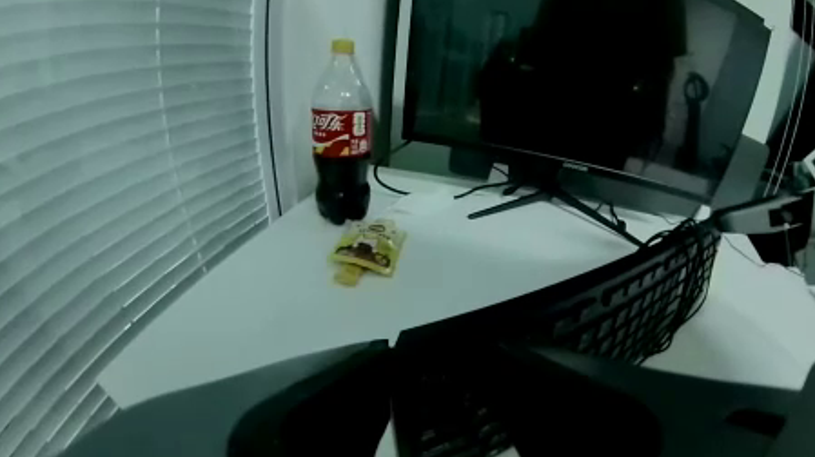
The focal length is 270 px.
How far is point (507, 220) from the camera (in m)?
0.469
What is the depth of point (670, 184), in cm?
41.9
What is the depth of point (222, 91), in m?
0.299
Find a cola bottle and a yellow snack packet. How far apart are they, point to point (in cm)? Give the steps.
Cola bottle: at (343, 109), depth ≈ 32.5 cm
Yellow snack packet: at (373, 245), depth ≈ 33.5 cm
Offset in the image plane ≈ 17.5 cm
Depth offset = 33.5 − 32.5 = 1.0 cm
Total distance = √(offset in the image plane² + depth offset²) = √(17.5² + 1.0²) = 17.5 cm
